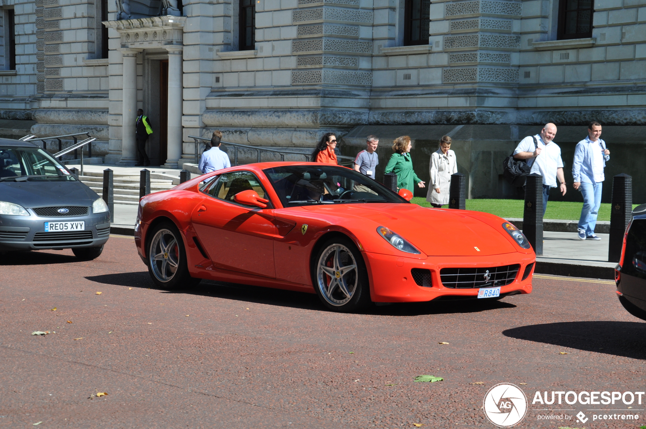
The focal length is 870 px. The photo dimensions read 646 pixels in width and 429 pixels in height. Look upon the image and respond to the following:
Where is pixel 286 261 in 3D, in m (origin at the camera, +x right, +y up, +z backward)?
(-0.33, -0.42, -7.74)

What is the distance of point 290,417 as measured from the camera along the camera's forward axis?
14.5 ft

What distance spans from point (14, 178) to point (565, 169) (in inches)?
478

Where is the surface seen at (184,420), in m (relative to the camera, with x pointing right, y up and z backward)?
(-0.70, -1.04, -4.40)

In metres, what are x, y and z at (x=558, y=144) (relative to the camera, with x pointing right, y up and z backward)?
(5.21, 1.55, -19.19)

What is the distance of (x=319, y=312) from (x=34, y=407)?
123 inches

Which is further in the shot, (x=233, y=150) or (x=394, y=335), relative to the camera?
(x=233, y=150)

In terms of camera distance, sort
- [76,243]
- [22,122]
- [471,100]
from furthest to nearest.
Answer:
1. [22,122]
2. [471,100]
3. [76,243]

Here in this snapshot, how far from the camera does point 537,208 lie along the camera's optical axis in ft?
36.9

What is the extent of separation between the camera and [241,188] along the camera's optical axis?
8484 millimetres

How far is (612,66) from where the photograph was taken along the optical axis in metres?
19.1

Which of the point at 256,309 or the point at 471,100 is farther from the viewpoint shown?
the point at 471,100

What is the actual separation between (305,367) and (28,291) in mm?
4293

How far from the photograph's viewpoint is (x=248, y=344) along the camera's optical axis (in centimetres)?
613

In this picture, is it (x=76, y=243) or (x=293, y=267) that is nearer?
(x=293, y=267)

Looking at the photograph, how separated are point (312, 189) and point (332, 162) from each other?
4.90 m

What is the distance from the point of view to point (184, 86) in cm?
2586

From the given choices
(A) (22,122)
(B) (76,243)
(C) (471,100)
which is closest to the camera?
(B) (76,243)

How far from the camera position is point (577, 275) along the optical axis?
1016 cm

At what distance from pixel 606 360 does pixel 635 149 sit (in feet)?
43.7

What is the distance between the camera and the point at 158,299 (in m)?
8.23

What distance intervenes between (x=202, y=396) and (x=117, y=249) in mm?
8536

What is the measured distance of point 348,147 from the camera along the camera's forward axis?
2220 centimetres
